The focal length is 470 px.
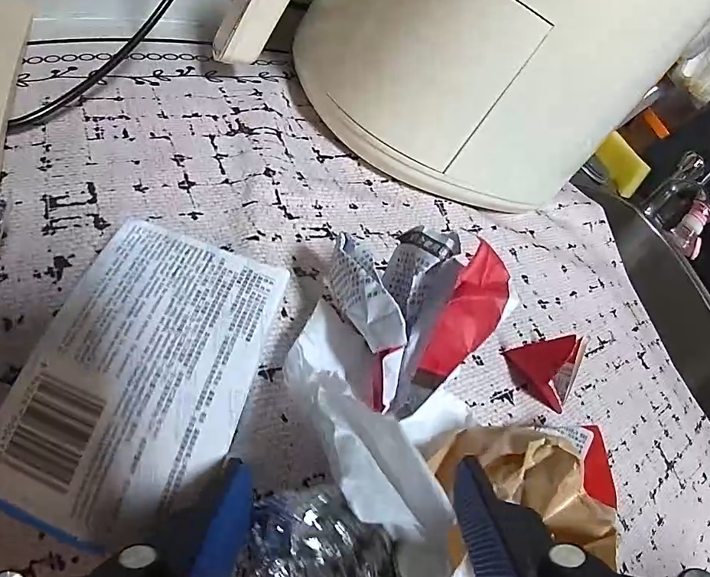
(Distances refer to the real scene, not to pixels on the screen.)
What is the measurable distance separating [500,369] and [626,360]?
0.146 meters

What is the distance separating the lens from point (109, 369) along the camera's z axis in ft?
0.379

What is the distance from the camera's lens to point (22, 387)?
102mm

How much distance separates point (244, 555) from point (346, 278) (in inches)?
4.15

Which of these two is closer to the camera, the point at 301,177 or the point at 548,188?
the point at 301,177

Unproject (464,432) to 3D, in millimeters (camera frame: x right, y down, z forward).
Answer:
(42, 54, 168)

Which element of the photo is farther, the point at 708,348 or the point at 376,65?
the point at 708,348

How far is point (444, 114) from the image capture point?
0.241 m

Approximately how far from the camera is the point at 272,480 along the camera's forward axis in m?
0.142

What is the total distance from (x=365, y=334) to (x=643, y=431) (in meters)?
0.228

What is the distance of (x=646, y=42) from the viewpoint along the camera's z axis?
20.6cm

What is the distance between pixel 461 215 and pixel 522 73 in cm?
10.5

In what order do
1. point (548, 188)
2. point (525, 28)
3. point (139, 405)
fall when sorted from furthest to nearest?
1. point (548, 188)
2. point (525, 28)
3. point (139, 405)

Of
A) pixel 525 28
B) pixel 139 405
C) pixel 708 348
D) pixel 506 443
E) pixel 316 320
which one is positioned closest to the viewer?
pixel 139 405

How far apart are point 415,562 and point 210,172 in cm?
19.2

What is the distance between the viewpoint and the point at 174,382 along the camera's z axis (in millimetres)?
122

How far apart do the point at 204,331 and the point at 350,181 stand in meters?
0.159

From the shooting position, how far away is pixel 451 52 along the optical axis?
217 millimetres

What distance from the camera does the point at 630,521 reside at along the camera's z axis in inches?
8.07

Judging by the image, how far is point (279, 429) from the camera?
0.508ft

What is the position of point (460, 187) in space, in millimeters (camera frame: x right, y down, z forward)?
(65, -63, 280)

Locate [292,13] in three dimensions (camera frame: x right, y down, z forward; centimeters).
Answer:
(-4.8, -22.0, 32.6)

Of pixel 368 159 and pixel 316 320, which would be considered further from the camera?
pixel 368 159
